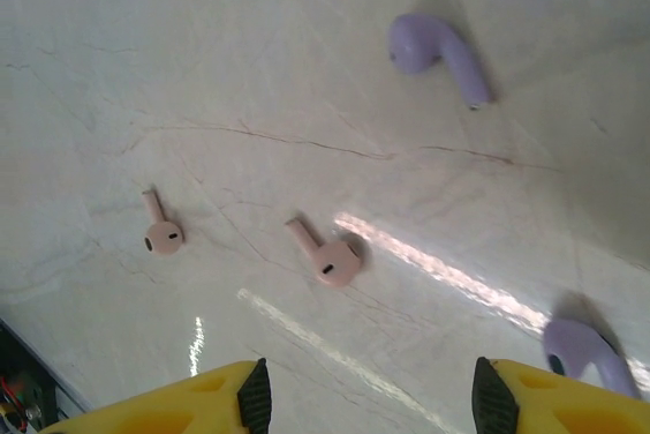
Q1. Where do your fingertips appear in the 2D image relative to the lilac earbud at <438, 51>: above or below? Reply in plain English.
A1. The fingertips appear below the lilac earbud at <438, 51> in the 2D image.

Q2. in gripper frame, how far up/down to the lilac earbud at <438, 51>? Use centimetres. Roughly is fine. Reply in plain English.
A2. In the end effector's frame, the vertical correction needed to align with the lilac earbud at <438, 51> is 6 centimetres up.

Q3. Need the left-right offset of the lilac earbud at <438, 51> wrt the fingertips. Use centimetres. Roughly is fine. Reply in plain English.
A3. The lateral offset of the lilac earbud at <438, 51> from the gripper fingertips is 2 centimetres right.

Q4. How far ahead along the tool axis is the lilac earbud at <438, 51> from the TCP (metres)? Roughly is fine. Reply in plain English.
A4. Along where the gripper points, the separation between its tips and the lilac earbud at <438, 51> is 0.06 metres.

